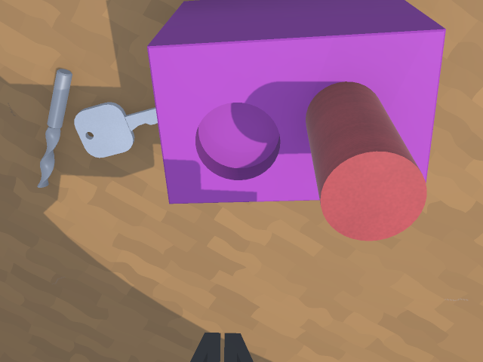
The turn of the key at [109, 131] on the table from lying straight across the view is 16°.
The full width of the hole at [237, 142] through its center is 0.03 meters.
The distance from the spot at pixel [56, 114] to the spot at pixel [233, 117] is 0.11 meters.
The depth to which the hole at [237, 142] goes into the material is 0.01 meters.
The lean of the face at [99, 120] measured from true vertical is 90°.
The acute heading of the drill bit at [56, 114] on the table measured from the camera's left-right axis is 70°.
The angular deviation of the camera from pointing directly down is 28°.
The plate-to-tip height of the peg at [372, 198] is 0.05 meters.
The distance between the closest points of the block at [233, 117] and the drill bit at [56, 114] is 0.05 meters.
